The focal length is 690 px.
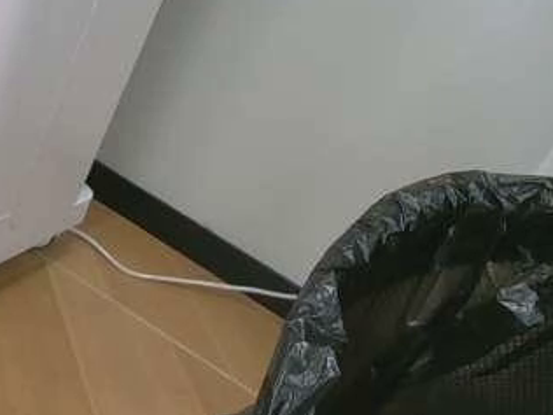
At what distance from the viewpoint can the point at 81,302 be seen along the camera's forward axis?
858mm

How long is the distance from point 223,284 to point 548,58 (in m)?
0.549

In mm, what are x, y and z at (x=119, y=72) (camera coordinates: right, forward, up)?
(-176, 778, 150)

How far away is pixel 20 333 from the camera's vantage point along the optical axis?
746 millimetres

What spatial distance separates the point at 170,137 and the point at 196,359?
1.223 feet

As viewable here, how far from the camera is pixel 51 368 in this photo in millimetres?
721

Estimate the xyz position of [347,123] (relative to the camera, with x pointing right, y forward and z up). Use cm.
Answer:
(10.0, 100.7, 11.7)

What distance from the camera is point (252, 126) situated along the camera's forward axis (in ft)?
3.420

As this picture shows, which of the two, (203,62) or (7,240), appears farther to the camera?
(203,62)

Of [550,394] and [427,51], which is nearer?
[550,394]

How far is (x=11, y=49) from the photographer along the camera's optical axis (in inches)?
21.86

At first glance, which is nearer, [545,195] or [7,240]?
[545,195]

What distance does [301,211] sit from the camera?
104.9 centimetres

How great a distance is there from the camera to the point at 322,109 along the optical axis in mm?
1012

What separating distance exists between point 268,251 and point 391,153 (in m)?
0.238

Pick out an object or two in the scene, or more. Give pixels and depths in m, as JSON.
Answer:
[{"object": "black liner bag", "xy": [494, 295], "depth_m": 0.262}]

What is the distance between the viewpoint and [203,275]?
107.1cm

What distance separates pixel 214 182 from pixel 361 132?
0.781ft
